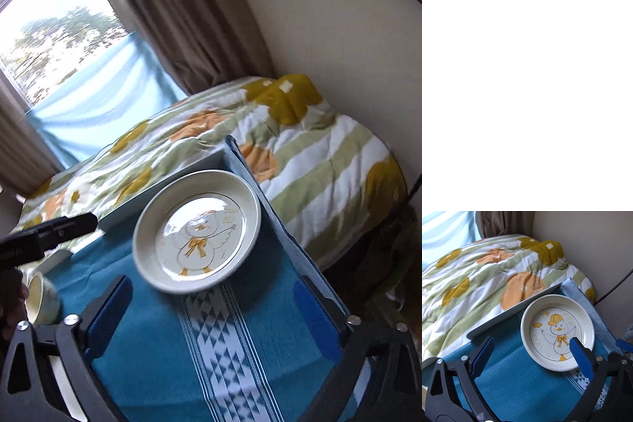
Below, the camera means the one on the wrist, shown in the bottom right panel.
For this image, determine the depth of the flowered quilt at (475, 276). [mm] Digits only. 419
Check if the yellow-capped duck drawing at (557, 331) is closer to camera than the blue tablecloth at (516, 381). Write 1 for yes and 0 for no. 0
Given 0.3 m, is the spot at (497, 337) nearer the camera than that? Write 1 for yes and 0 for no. 1
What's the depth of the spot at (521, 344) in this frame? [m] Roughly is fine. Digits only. 0.20
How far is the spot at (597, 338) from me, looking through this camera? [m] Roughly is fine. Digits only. 0.22
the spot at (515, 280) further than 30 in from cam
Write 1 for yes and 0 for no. 0
